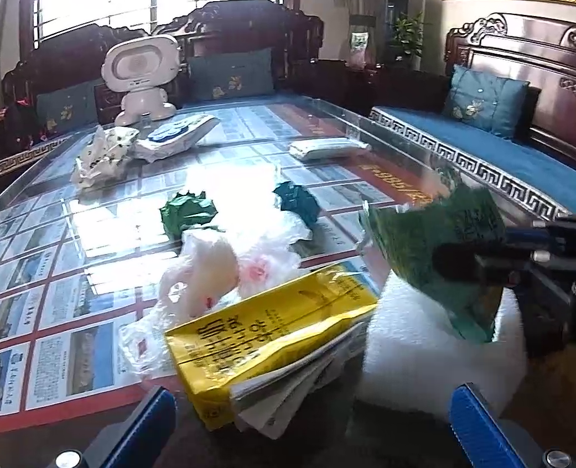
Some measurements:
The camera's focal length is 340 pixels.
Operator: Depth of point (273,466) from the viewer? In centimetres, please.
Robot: Approximately 14.5 cm.
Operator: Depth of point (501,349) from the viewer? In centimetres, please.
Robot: Approximately 14.1 cm.
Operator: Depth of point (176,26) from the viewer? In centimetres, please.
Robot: Approximately 185.1 cm.
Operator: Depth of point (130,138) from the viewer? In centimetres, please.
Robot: Approximately 56.3 cm.
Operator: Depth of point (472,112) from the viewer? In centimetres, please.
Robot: Approximately 146.0 cm.
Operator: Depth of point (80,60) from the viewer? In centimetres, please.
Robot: Approximately 169.0 cm.
